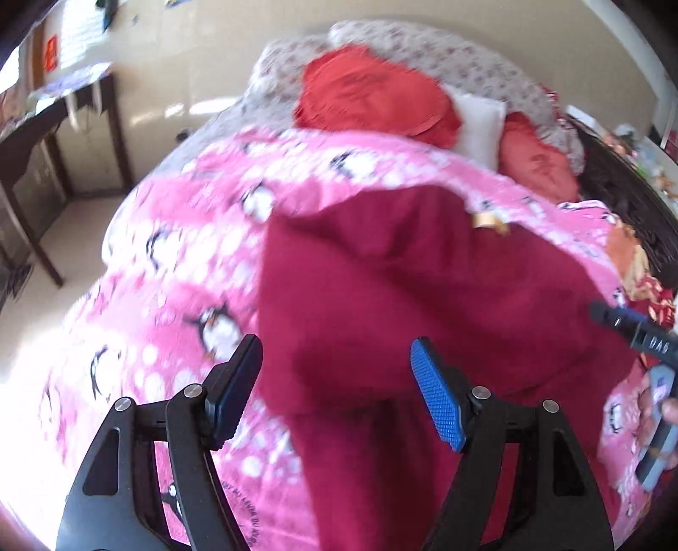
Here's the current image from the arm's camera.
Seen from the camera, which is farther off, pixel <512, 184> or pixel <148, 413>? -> pixel <512, 184>
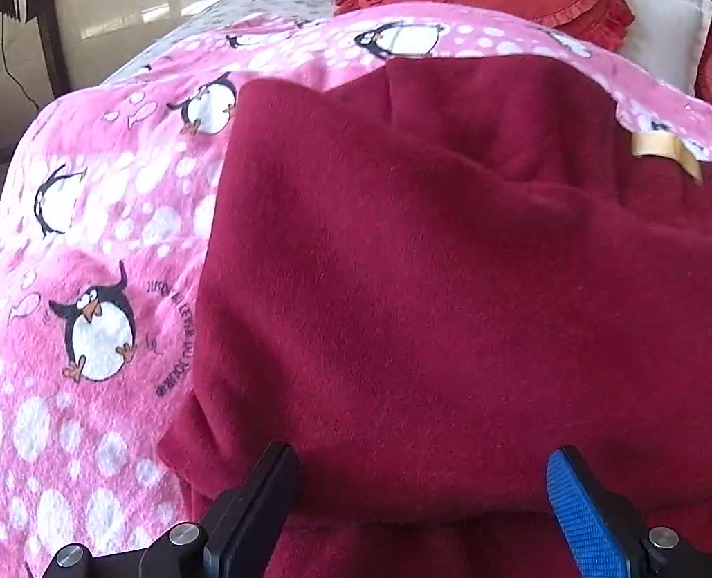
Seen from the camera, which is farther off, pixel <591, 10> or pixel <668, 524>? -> pixel <591, 10>
